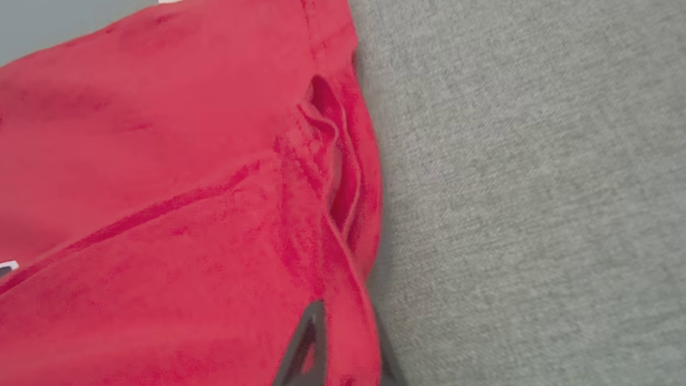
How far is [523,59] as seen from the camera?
0.132m

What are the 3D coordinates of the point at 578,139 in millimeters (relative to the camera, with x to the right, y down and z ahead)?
(55, -12, 111)

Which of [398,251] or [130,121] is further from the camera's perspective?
[130,121]

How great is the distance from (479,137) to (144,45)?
16.2cm

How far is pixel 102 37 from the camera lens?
8.92 inches

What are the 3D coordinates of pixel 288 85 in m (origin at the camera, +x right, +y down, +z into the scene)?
(-0.019, -0.035, 0.159)

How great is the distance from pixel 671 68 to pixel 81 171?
0.631ft

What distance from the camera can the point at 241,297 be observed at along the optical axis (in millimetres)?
117

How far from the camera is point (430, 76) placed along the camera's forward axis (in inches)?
5.54

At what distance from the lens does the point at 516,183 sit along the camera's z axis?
10.9 centimetres

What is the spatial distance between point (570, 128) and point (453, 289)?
0.049m

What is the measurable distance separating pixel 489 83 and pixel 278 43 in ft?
0.270

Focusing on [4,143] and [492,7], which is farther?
[4,143]

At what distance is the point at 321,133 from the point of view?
0.434 feet

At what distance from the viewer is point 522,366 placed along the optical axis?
0.278 ft

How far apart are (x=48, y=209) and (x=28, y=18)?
2.100ft

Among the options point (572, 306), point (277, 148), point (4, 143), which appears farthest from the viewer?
point (4, 143)

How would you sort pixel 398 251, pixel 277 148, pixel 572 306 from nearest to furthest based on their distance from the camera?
pixel 572 306, pixel 398 251, pixel 277 148

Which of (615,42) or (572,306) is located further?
(615,42)

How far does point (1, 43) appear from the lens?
677 millimetres

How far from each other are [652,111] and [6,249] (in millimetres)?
208

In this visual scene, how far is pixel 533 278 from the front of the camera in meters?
0.094

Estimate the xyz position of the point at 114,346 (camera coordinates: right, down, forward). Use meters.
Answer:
(-0.063, 0.042, 0.119)
